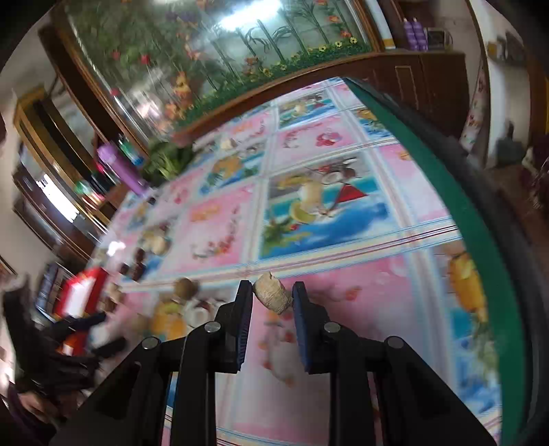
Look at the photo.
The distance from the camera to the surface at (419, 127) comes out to 195 mm.
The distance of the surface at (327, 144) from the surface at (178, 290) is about 262 mm.
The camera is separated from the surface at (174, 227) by 317 mm.
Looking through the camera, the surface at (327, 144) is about 271 mm away.
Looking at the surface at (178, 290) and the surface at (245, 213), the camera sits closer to the surface at (178, 290).
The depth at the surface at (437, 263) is 113 mm.
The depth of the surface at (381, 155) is 209 mm.
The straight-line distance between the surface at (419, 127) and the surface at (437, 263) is 188 mm.
